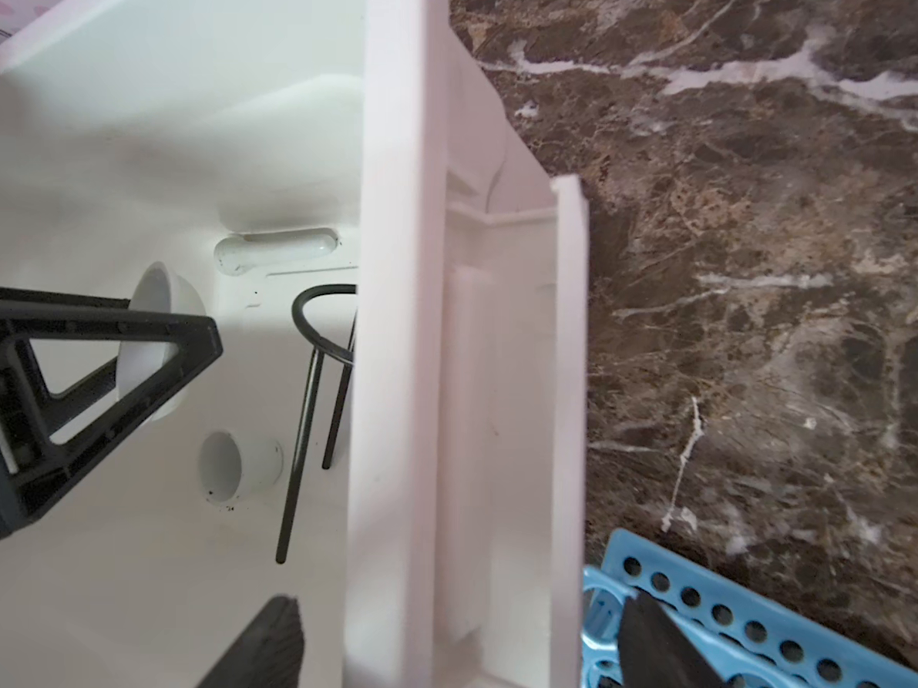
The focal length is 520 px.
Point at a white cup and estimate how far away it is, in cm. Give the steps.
Location: (241, 460)
Edges: (240, 431), (240, 498)
Size in pixels = 498 - 431 = 67 px
Actual size ≈ 3.7 cm
Distance = focal length · actual size / size in pixels = 520 · 3.7 / 67 = 28.7 cm
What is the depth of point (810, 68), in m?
0.20
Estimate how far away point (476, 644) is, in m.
0.10
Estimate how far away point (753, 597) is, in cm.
19.6
